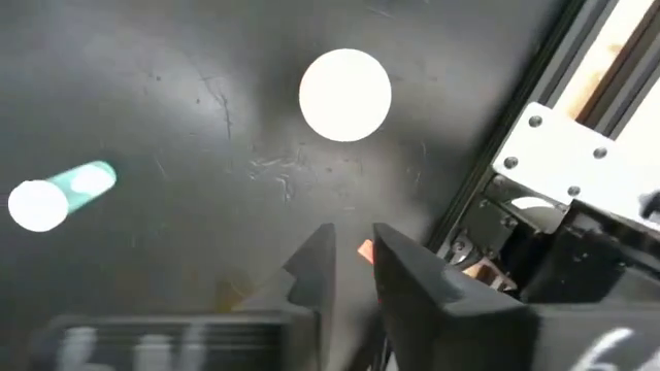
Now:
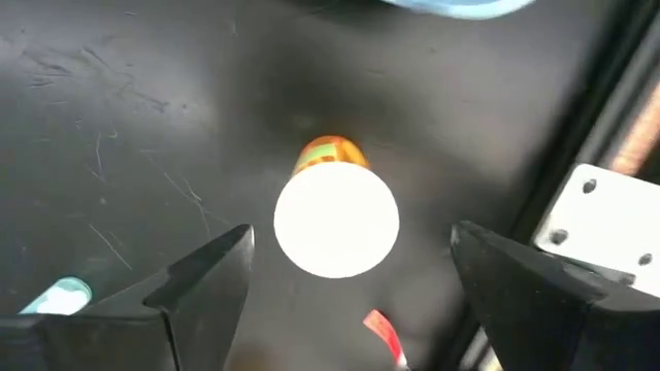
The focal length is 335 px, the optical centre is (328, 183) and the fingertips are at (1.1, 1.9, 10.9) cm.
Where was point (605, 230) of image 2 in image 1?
[545, 159]
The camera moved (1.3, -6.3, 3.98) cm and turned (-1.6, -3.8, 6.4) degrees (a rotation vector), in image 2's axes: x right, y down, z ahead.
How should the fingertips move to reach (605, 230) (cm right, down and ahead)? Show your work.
Same point in image 1: (545, 159)
Lens distortion: small
Corrected for the turn = (545, 159) rotated by (1.6, 3.8, -6.4) degrees = (574, 122)
Parallax in y = 122 - 230 = -108 px
Pixels from centre = 122 - 183 = -61 px
Depth = (focal length × move down - pixels from centre × move ahead) / parallax = (335 × (-6.3) - (-61) × 3.98) / (-108) = (-2110.5 - (-242.78)) / (-108) = -1867.72 / (-108) = 17.3 cm
Right of the camera ≈ 14.6 cm
Down from the camera ≈ 2.5 cm
From the fingertips = (right, down, depth) - fingertips = (14.6, 2.5, 17.3) - (1.1, 1.9, 10.9) = (13.5, 0.6, 6.4) cm
Would the fingertips close on that exact spot? no
